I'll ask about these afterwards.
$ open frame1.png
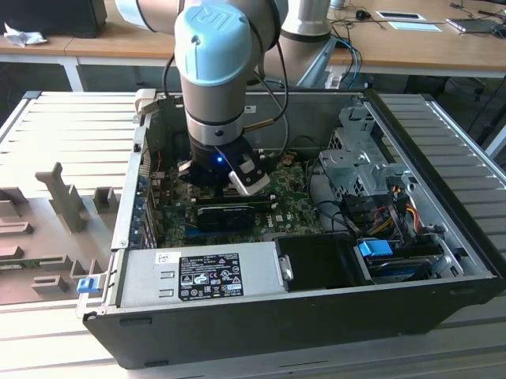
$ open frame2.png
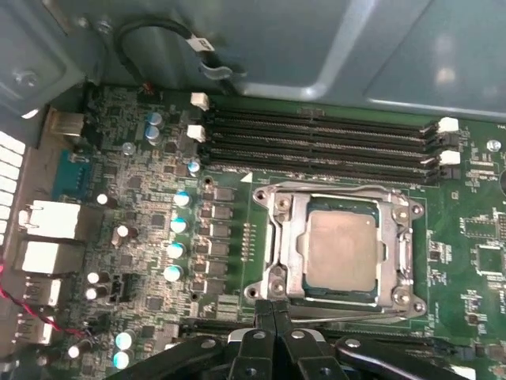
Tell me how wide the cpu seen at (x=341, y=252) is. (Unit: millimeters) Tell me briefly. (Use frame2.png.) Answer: The width across the cpu seen at (x=341, y=252) works out to 42 mm.
